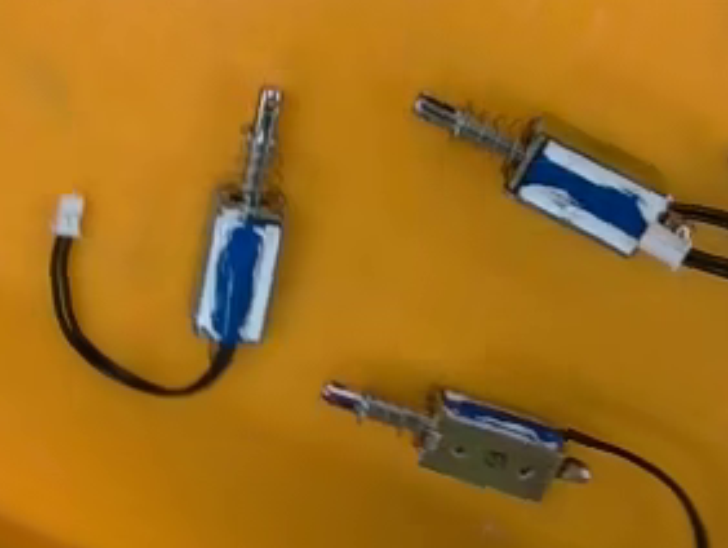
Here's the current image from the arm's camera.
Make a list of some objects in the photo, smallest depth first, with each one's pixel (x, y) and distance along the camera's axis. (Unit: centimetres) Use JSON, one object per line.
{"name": "small blue metal solenoid", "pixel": [582, 184], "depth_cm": 19.9}
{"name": "small blue metal solenoid", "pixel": [246, 231], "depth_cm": 20.3}

